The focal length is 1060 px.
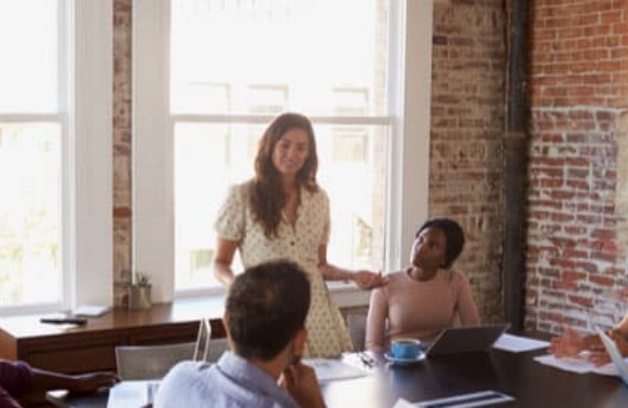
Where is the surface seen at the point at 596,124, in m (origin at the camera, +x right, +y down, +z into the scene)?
(1.83, -0.51, 6.86)

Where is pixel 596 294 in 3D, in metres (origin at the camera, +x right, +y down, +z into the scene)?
(1.84, 0.59, 6.89)

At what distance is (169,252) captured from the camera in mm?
6212

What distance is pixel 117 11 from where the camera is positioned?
235 inches

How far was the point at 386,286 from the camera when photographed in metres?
4.75

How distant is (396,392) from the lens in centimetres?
374

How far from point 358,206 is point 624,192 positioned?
171 cm

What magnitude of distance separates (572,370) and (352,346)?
1.15 metres

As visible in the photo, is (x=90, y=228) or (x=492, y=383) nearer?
(x=492, y=383)

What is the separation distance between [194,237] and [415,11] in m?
2.13

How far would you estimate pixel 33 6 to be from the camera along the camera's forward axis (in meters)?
5.84

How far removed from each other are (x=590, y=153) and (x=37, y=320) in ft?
11.9

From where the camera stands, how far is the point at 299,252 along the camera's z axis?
16.0 ft

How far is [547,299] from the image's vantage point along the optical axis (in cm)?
726

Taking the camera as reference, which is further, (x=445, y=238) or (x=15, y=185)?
(x=15, y=185)

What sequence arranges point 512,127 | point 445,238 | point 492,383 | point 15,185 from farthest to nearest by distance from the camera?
point 512,127, point 15,185, point 445,238, point 492,383

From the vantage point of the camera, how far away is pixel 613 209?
6.74 meters

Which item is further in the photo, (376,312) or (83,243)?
(83,243)

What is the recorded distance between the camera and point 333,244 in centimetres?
695

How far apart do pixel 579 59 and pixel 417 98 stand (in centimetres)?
110

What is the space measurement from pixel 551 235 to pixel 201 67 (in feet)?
8.68

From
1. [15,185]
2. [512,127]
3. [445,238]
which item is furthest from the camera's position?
[512,127]

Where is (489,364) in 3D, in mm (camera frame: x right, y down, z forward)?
(702, 640, 4216)
